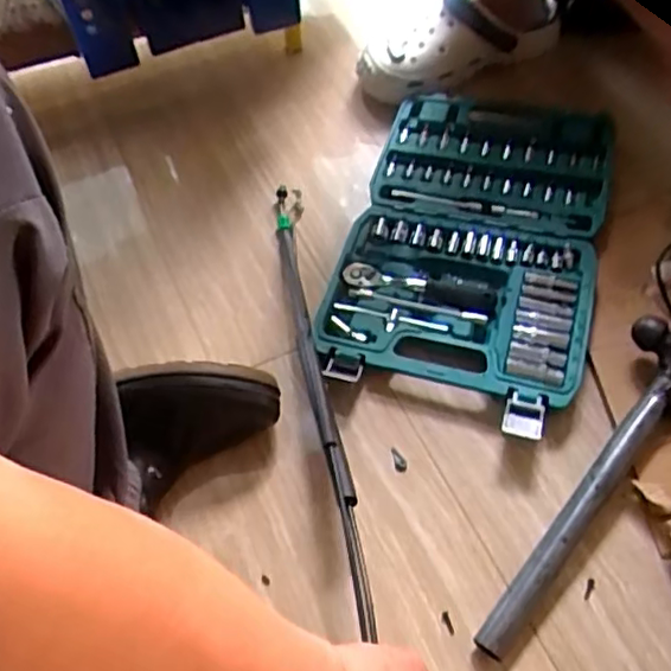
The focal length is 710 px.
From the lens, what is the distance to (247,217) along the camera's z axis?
0.82 m

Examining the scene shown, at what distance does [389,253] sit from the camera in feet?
2.48

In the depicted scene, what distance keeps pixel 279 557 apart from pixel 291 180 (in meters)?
0.44

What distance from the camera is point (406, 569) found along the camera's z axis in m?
0.58

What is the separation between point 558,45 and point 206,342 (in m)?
0.64

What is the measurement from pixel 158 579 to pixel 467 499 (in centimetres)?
40.1

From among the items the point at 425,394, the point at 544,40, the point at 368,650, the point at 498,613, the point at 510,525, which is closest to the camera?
the point at 368,650

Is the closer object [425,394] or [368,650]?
[368,650]

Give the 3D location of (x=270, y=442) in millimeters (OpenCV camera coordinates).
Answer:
(-59, 98, 645)

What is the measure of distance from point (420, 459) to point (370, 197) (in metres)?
0.31

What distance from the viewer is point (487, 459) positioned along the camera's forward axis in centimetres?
63.2

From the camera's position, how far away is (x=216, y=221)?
32.06 inches

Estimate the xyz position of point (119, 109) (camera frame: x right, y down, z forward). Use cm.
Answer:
(-30.9, -32.2, 100.9)

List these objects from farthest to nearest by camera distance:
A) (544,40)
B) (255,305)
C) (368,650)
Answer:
(544,40)
(255,305)
(368,650)

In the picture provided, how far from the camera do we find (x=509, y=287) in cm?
71.5

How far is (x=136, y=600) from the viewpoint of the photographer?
245mm

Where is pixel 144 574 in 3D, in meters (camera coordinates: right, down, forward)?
(-0.069, 0.086, 0.253)

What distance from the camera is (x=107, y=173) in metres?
0.89

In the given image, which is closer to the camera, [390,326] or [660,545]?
[660,545]

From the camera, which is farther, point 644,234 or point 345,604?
point 644,234

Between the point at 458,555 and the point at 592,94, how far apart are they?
0.72 meters

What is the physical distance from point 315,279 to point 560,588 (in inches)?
14.72

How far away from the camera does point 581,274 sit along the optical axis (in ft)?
2.30
